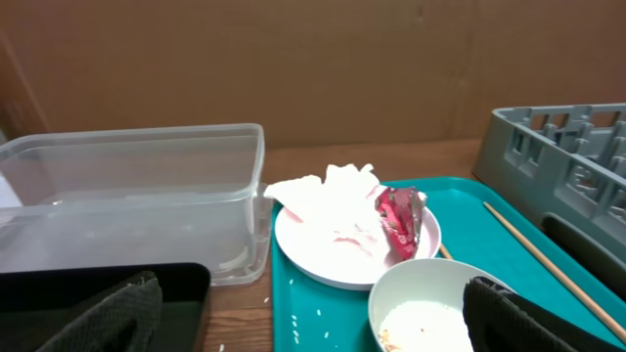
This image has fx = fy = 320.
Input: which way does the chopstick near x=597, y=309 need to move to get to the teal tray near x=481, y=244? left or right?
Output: left
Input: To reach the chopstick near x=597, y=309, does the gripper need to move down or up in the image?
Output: down
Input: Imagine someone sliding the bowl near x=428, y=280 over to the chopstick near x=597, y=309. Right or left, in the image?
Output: right
